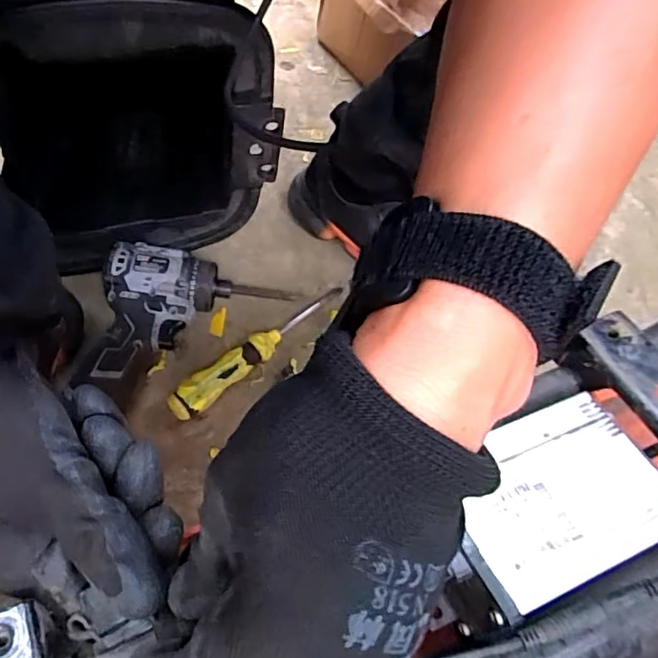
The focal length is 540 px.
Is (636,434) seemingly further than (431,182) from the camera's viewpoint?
Yes

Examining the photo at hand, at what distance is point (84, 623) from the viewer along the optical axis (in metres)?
0.190

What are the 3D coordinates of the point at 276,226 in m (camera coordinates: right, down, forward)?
(-0.062, -0.109, 0.582)

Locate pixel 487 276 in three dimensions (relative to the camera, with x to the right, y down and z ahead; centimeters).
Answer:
(3.8, -1.3, 15.2)

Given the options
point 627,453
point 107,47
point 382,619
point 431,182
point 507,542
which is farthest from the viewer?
point 107,47

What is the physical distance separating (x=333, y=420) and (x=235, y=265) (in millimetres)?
432

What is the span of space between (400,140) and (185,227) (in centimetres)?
22.4

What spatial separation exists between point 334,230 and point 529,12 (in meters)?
0.381

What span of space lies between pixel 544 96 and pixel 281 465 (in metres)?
0.122

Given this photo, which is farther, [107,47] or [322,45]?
[322,45]

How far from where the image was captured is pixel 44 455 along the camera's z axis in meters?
0.177

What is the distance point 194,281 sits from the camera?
0.476m

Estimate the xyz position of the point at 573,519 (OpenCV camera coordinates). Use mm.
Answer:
(96, 79, 245)

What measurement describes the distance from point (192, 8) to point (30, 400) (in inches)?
12.02

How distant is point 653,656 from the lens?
0.806ft

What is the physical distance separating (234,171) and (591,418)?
0.339 meters

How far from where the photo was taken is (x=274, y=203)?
0.592m

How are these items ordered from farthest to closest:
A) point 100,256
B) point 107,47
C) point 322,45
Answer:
point 322,45
point 100,256
point 107,47

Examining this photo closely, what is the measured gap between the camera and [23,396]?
181 mm

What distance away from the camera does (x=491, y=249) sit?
6.00 inches

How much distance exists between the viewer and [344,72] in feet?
2.360

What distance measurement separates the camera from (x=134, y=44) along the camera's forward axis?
38.0cm

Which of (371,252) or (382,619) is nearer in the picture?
(382,619)
